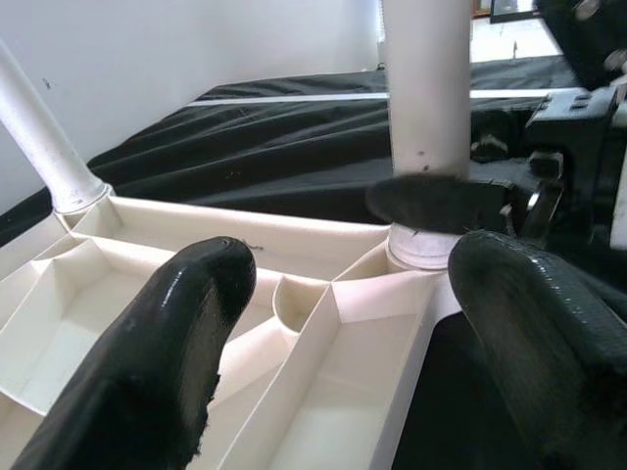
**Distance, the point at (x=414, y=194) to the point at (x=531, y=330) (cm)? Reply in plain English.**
About 10.9 cm apart.

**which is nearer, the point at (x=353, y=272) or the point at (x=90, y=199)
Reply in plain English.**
The point at (x=353, y=272) is closer to the camera.

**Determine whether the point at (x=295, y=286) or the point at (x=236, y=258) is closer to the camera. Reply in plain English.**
The point at (x=236, y=258) is in front.

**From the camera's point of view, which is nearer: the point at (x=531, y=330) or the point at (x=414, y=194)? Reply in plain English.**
It's the point at (x=531, y=330).

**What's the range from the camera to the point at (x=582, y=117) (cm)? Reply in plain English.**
It's about 13.9 cm away.

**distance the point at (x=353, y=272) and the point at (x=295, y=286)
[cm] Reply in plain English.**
Roughly 3.3 cm in a straight line.

